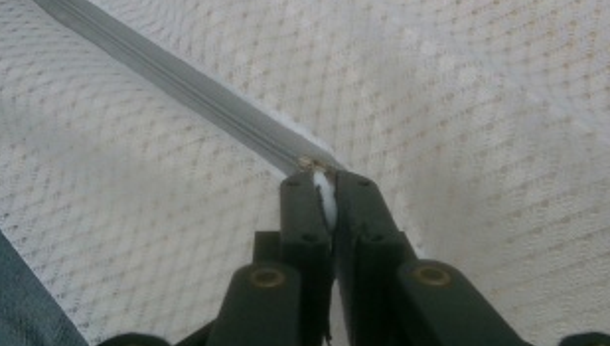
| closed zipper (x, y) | (154,64) |
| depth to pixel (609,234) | 11 centimetres. |
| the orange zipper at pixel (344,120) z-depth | No orange zipper visible. |
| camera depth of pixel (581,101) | 14 centimetres. |
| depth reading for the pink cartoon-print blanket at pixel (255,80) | Not in this picture. |
